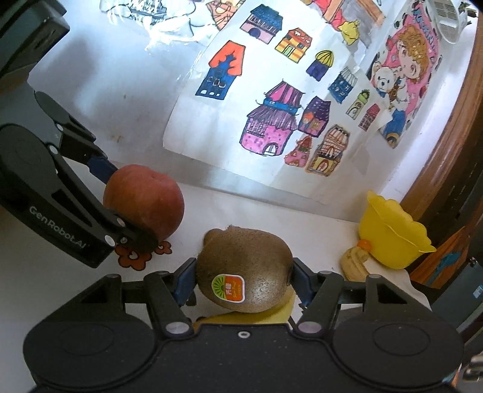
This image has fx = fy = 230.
> Am I right that the big brown kiwi is wider than 20 mm?
Yes.
> Straight-line distance, the banana at (281, 311) to the big brown kiwi at (244, 268) in millimetres? Number only.
42
> Checking: how far is the banana from my camera right now in millimetres? Number only.
129
